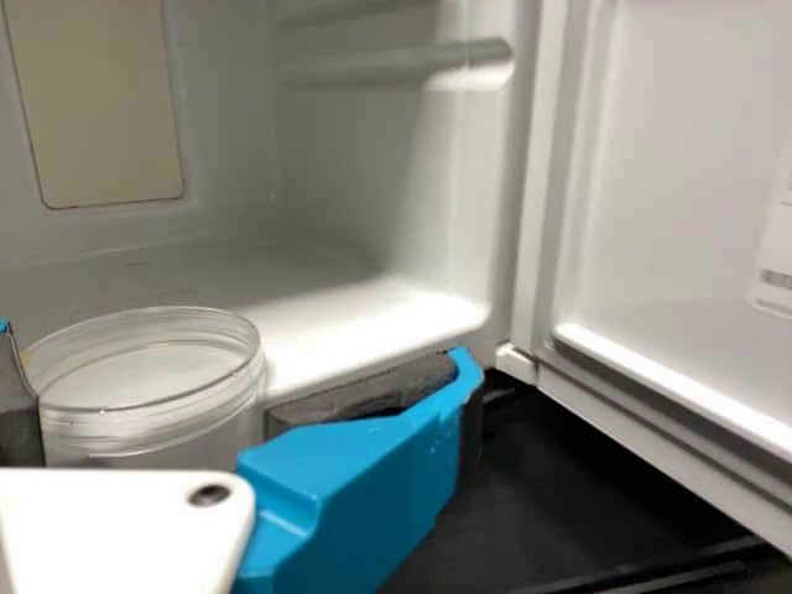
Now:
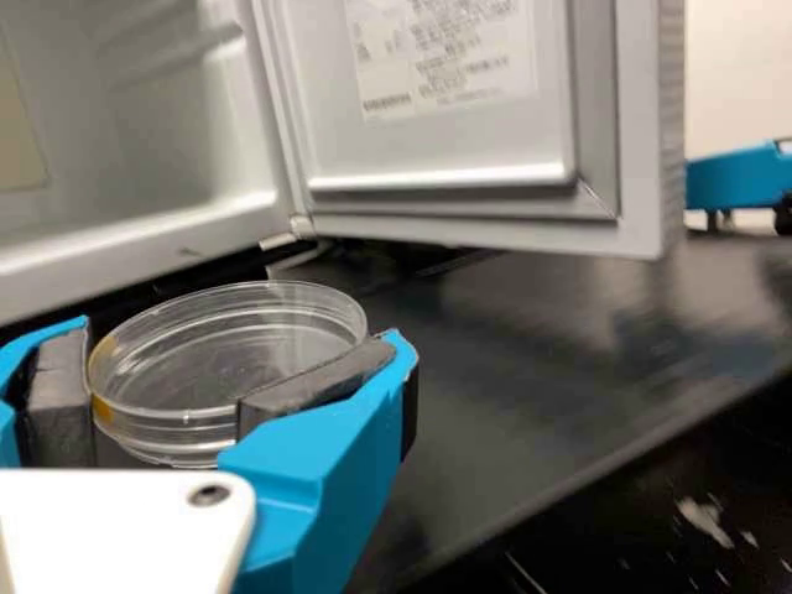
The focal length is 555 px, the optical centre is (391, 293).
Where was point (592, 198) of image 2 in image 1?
out of view
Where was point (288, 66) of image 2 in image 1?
[588, 135]
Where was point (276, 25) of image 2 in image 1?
[588, 61]
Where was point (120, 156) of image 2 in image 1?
[277, 173]
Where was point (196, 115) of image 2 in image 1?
[392, 157]
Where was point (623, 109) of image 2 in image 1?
out of view
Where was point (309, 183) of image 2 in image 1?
[556, 327]
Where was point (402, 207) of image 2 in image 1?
out of view
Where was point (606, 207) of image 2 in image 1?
out of view
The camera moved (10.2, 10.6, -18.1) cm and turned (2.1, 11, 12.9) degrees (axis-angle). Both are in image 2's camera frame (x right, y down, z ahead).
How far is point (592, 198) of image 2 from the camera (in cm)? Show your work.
In image 1: out of view, so can't triangulate
Depth ≈ 26.9 cm
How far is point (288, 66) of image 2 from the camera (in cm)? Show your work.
In image 1: (588, 135)
Lens distortion: small
Corrected for the turn = (588, 135) rotated by (-2.1, -11, -12.9) degrees = (439, 136)
Parallax in x = 439 - 288 = 151 px
Pixels from centre = 439 - 391 = 48 px
Depth = (focal length · move right - pixels from centre · move ahead) / parallax = (555 · 10.2 - 48 · (-18.1)) / 151 = (5661 - (-868.8)) / 151 = 6529.8 / 151 = 43.2 cm
